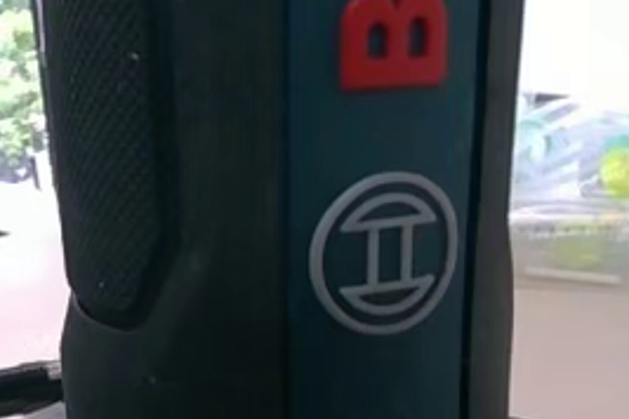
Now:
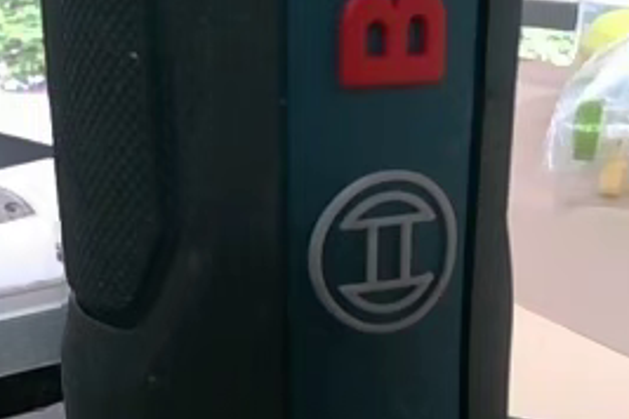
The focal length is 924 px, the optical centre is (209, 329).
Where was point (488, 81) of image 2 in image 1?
on the gripper
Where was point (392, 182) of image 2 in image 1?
on the gripper
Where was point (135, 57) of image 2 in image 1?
on the gripper
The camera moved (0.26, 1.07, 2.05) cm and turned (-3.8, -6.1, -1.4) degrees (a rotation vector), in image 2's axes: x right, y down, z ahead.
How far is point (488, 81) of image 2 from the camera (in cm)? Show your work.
Match in image 1: it moves with the camera, so can't triangulate
Depth by eye: about 6.3 cm
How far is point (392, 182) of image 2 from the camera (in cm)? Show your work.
Match in image 1: it moves with the camera, so can't triangulate
Depth by eye: about 6.2 cm
